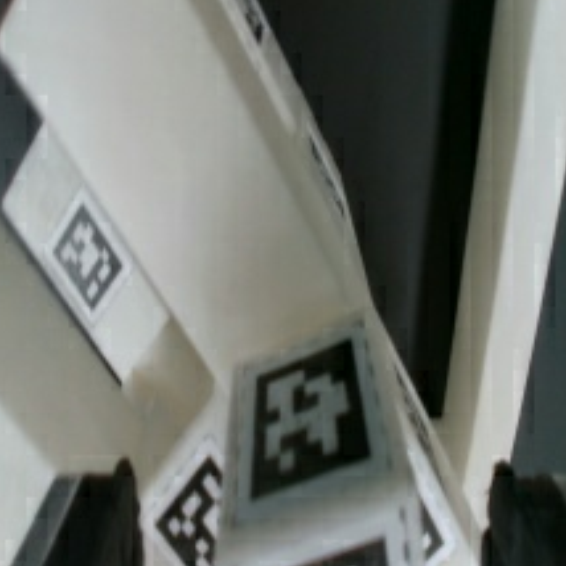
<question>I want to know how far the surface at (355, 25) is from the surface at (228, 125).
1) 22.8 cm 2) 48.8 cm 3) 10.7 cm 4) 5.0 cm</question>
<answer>3</answer>
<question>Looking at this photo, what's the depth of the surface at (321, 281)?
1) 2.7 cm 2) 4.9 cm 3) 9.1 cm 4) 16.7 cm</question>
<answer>3</answer>
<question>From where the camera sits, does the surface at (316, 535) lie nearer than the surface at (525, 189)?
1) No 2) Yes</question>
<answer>2</answer>
